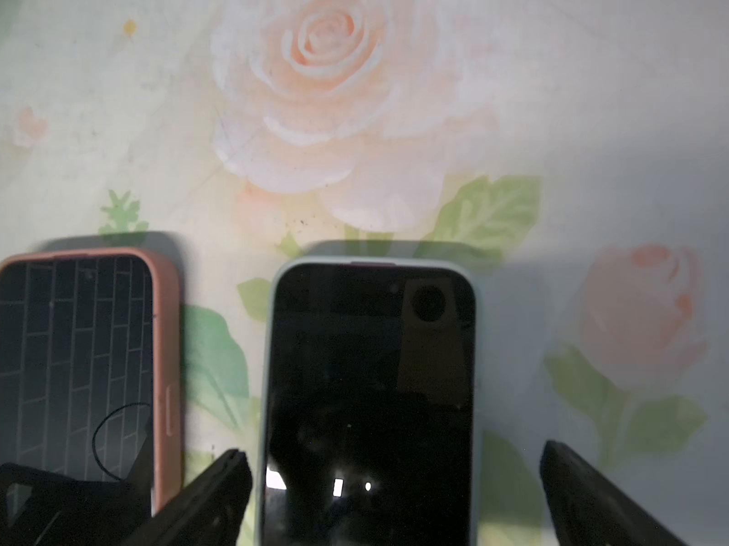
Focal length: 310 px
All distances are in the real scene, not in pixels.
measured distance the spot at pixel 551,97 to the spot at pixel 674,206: 2 inches
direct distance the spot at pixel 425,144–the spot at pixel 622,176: 3 inches
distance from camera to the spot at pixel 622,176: 4 inches
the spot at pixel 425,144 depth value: 5 inches
